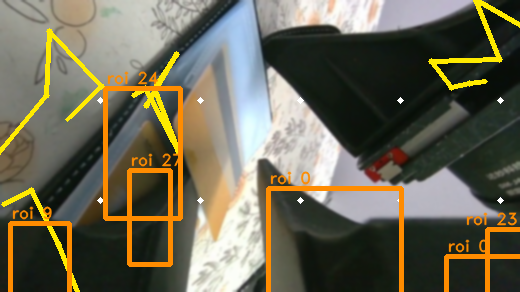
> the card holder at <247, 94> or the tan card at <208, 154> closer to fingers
tan card
